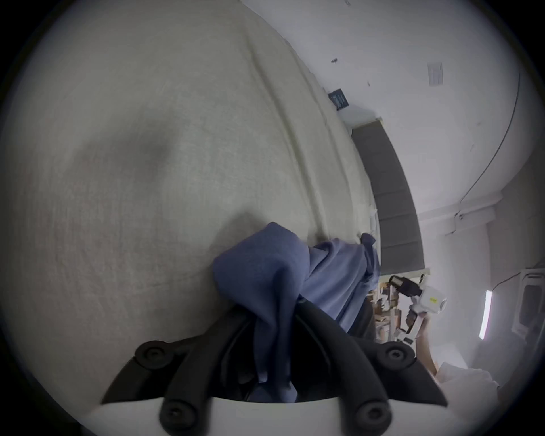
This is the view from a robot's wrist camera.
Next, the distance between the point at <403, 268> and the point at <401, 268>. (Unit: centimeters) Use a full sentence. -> distance from the point at <403, 268> to the point at <401, 268> is roughly 1.2 centimetres
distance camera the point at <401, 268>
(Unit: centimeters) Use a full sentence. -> The point at <401, 268> sits 75.0 centimetres from the camera.
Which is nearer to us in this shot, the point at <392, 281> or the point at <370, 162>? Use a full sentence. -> Checking the point at <392, 281> against the point at <370, 162>, the one with less depth is the point at <392, 281>.
